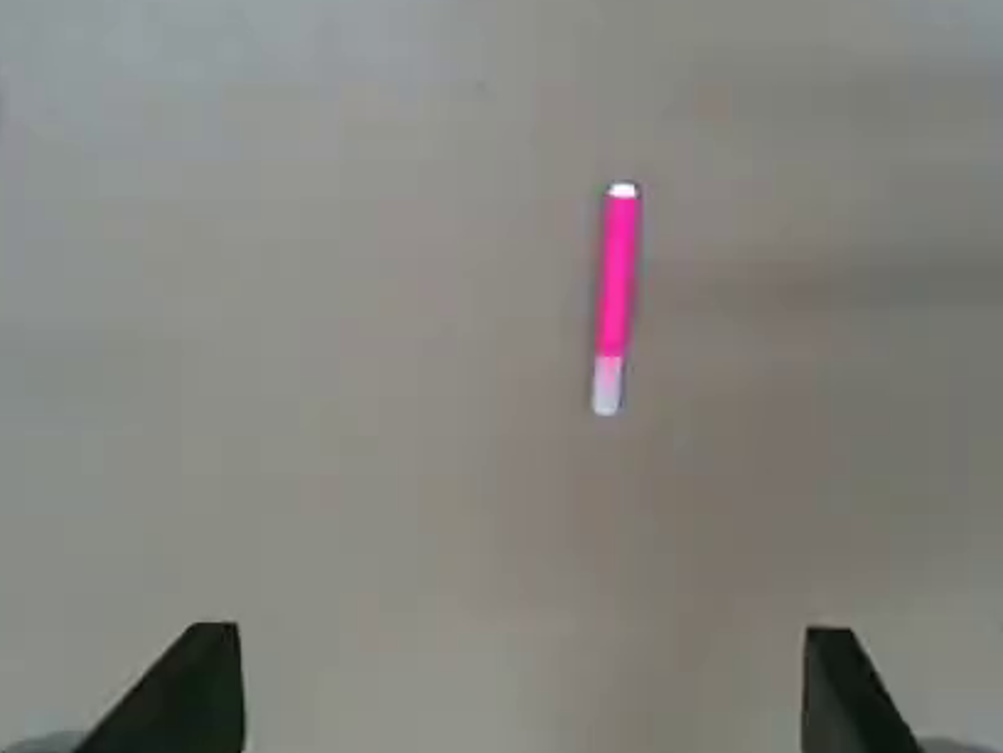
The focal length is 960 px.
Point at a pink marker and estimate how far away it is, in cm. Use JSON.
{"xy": [620, 207], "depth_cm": 52.4}
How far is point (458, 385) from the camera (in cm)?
56.2
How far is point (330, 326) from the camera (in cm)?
55.2
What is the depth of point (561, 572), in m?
0.599
